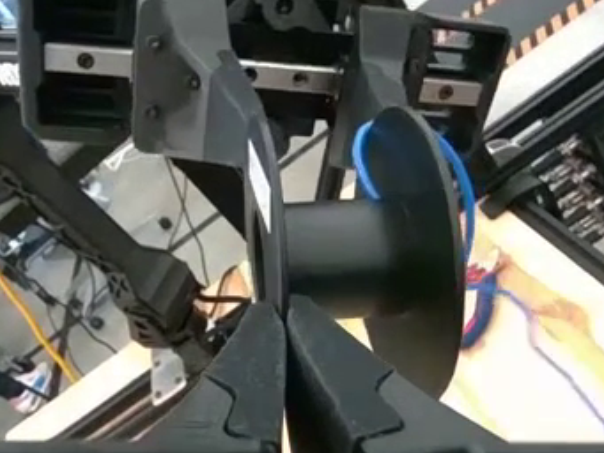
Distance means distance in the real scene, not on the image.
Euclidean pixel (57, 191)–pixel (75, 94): 0.35 m.
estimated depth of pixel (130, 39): 0.21 m.
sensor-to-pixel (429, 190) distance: 0.14 m.
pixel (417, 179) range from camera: 0.14 m.
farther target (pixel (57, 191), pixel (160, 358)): Pixel (160, 358).
